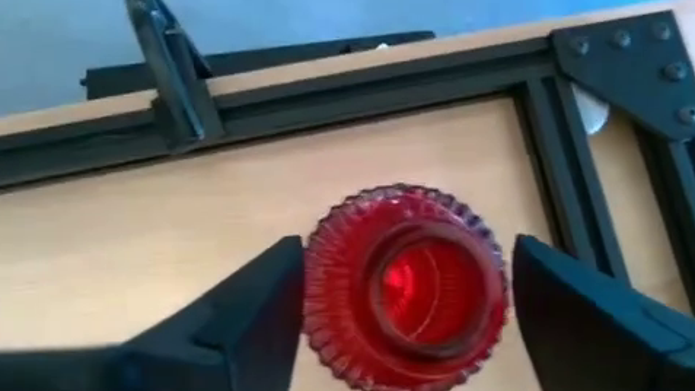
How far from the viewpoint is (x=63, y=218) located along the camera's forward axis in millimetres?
217

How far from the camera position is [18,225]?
8.55 inches

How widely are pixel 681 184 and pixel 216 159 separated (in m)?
0.205

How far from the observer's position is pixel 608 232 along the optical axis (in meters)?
0.194

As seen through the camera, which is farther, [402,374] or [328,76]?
[328,76]

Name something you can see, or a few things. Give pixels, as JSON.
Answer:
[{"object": "red vase", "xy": [404, 285]}]

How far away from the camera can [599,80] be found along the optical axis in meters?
0.198

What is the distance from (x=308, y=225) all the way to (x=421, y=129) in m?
0.070

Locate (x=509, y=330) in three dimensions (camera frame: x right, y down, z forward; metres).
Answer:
(0.070, 0.058, 0.205)

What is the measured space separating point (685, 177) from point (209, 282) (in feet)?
0.693

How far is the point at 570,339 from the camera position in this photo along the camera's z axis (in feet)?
0.264

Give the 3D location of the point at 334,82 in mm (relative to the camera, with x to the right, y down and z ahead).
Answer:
(-6, -49, 204)

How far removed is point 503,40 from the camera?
20.9cm

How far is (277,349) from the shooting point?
3.17 inches

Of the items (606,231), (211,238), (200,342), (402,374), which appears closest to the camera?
(200,342)

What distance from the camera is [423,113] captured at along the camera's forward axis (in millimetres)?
223

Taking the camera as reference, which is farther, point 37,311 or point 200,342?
point 37,311

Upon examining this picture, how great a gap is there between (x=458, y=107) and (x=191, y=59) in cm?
12.2
